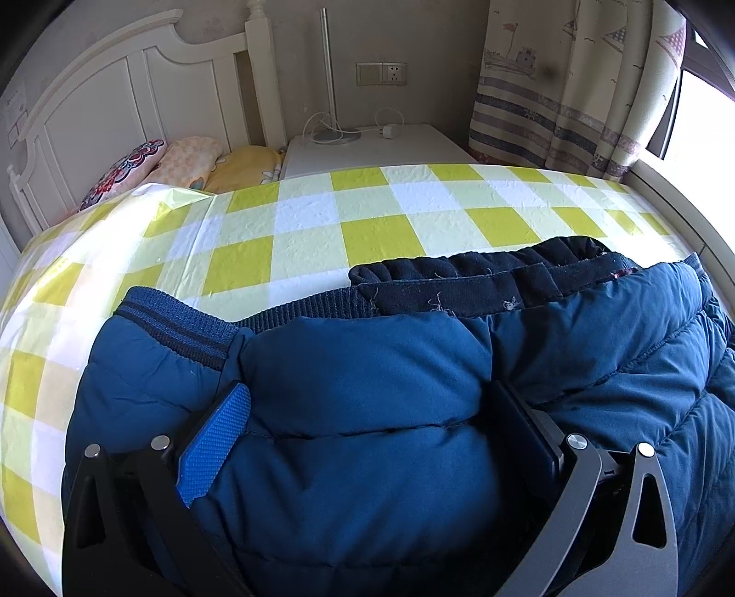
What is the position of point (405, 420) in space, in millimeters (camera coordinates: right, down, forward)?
(13, 41, 96)

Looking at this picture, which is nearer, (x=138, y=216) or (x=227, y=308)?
(x=227, y=308)

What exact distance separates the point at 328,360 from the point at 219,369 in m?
0.054

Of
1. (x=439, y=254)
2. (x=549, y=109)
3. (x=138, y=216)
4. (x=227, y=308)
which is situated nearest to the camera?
(x=227, y=308)

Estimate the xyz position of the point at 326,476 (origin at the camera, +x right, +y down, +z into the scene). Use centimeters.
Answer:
(-1.5, 5.9, 8.4)

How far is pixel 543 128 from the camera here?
55.9 centimetres

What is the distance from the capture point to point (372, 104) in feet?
2.678

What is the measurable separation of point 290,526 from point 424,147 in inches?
34.07

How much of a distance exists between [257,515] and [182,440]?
3.7 centimetres

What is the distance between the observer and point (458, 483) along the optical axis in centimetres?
8.1

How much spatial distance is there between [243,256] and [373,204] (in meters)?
0.119

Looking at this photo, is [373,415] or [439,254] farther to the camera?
[439,254]

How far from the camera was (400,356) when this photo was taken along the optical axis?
10.4 centimetres

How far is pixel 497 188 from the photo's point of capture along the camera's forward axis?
26.7 cm

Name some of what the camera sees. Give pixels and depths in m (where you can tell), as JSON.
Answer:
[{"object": "white headboard", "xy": [115, 105]}, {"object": "striped curtain", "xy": [551, 92], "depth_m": 0.466}, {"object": "white nightstand", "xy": [381, 147], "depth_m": 0.718}, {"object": "thick blue padded jacket", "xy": [597, 357], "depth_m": 0.096}, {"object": "yellow-checked bed cover", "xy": [367, 229], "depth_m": 0.215}]

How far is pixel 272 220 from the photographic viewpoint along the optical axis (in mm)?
229

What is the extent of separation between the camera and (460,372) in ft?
0.347

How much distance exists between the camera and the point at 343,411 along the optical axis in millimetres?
95
